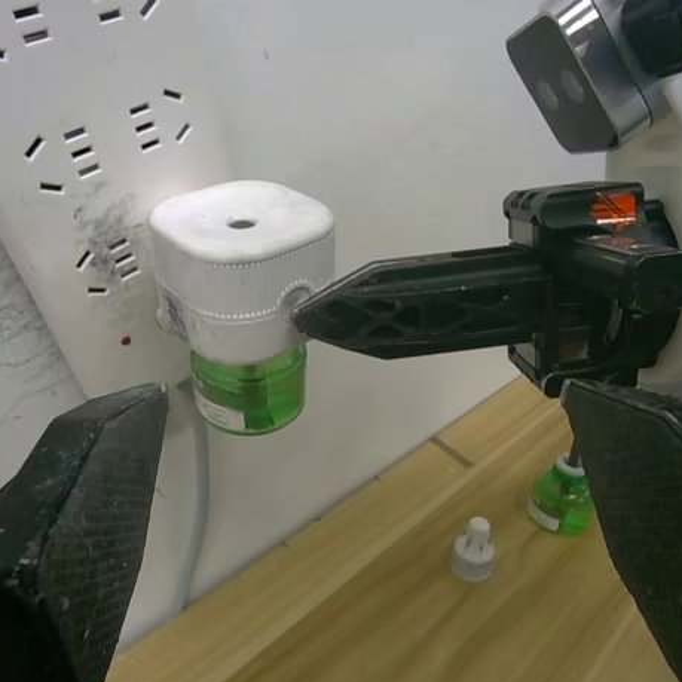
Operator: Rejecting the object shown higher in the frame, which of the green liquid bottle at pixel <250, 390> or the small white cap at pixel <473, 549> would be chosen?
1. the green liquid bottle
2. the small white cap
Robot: 2
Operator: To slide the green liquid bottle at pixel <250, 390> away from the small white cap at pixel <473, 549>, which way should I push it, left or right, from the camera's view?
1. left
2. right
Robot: 1
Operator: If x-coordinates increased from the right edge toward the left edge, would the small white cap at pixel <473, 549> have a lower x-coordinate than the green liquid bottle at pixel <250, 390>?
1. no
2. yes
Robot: 2
